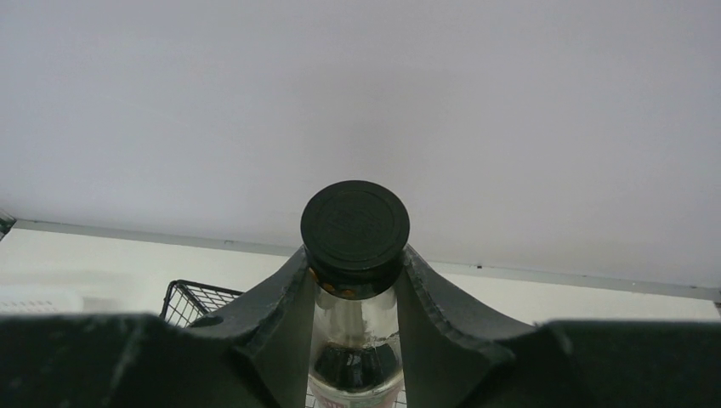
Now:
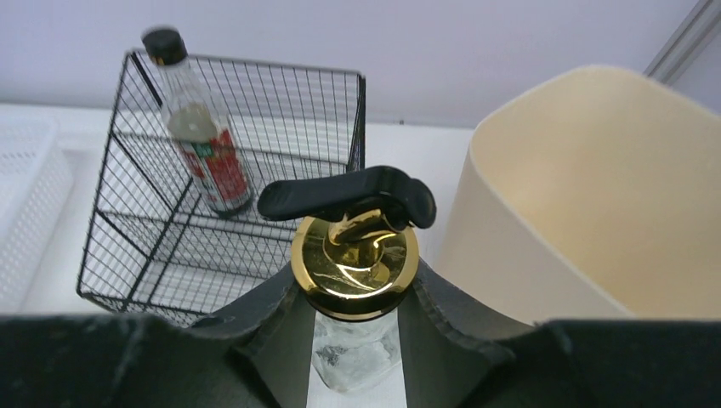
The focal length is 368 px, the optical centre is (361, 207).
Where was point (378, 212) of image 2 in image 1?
moved
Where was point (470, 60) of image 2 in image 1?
[581, 222]
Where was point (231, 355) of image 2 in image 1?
on the gripper
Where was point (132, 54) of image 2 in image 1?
[177, 284]
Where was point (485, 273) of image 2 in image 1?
out of view
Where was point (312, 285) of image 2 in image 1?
moved
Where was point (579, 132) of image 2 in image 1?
out of view
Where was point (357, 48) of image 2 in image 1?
[441, 204]
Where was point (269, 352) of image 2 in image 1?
on the gripper
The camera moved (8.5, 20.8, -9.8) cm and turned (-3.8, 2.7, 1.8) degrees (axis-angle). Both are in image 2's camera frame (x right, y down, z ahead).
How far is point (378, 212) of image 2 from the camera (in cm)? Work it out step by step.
In image 1: it moved, so can't triangulate
Depth ≈ 9.7 cm
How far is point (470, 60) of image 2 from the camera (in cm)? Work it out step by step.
In image 1: (581, 222)
Lens distortion: small
With the camera's turn undone = (581, 222) rotated by (3.8, -2.7, -1.8) degrees = (558, 191)
Shift in y = 191 − 60 = 131 px
Pixels from centre = 191 − 207 = -16 px
Depth = (focal length × move down − pixels from centre × move ahead) ÷ shift = (368 × 20.8 − (-16) × (-9.8)) ÷ 131 = (7654.4 − 156.8) ÷ 131 = 7497.6 ÷ 131 = 57.2 cm
